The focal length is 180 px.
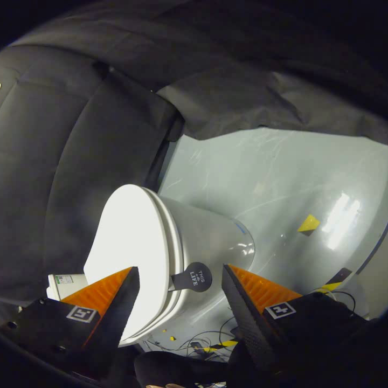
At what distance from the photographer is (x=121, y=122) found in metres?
0.633

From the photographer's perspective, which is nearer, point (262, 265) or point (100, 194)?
point (262, 265)

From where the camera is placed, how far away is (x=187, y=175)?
0.831 m

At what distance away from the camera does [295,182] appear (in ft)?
1.804

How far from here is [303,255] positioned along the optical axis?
472mm

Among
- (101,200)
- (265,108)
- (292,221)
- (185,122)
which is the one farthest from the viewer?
(185,122)

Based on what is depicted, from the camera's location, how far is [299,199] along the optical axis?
53.0 cm

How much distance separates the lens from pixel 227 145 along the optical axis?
0.740 metres

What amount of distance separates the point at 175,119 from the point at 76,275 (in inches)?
36.88

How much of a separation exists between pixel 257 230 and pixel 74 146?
771mm

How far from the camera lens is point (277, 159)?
0.604 meters

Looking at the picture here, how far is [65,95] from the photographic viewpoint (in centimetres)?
41.9

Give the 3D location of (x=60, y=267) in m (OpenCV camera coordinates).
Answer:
(-0.748, 0.475, 0.696)

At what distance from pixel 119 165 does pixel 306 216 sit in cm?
76.5

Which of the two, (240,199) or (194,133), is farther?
(194,133)

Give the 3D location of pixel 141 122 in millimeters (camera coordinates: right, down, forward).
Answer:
(-226, -368, 698)

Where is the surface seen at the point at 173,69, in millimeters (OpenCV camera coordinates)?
(-65, -557, 519)

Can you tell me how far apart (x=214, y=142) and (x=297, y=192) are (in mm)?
447

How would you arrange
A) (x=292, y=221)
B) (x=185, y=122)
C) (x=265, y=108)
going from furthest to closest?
(x=185, y=122)
(x=265, y=108)
(x=292, y=221)

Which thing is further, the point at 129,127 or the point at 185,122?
the point at 185,122

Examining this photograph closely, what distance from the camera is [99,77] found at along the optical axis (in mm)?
478

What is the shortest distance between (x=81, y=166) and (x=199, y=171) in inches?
20.16

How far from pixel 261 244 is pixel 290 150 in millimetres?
409
